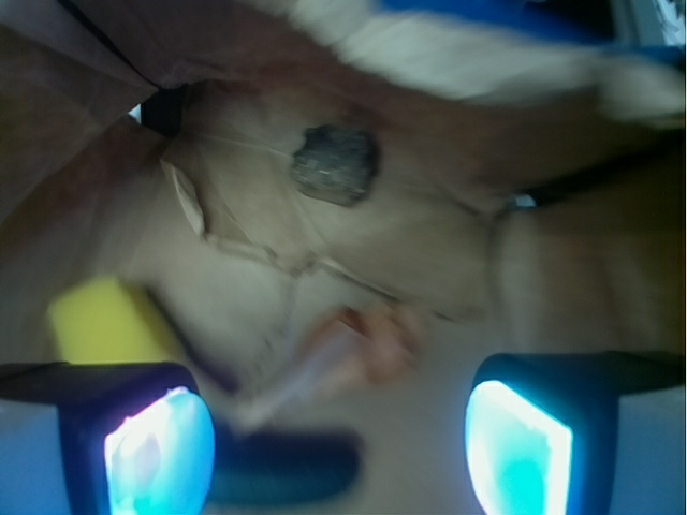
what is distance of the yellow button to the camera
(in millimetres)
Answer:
I don't see a yellow button.
In this picture, how far from the camera is the spot at (444, 310)? (in millimetres)
Answer:
The spot at (444, 310) sits 149 mm from the camera.
